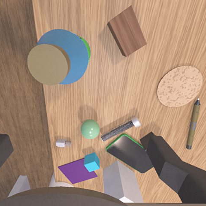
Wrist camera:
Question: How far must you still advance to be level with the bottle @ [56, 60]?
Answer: 2.1 centimetres

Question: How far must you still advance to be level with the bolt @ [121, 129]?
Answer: 15.1 centimetres

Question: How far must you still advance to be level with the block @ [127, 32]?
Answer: 13.6 centimetres

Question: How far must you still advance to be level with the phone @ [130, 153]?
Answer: 16.1 centimetres

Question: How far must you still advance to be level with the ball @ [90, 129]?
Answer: 13.0 centimetres

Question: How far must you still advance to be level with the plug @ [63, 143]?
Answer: 15.5 centimetres

